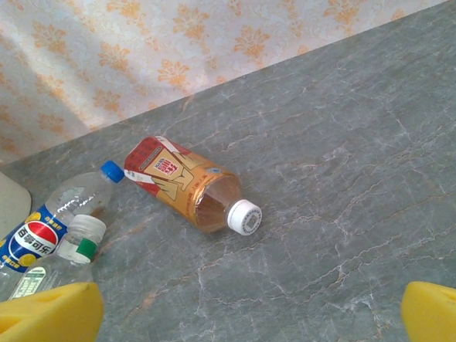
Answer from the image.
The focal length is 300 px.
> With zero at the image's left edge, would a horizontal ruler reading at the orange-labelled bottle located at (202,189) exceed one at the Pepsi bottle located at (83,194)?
yes
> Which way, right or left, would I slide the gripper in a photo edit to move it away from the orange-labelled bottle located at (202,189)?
right
